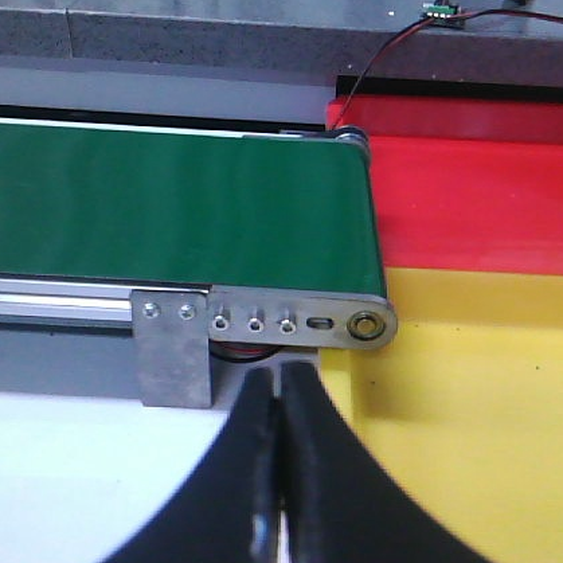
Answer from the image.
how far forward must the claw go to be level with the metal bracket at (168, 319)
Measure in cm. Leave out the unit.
16.2

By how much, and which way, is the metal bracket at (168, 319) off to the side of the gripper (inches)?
left 1.9

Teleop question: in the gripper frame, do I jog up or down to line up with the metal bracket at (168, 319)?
down

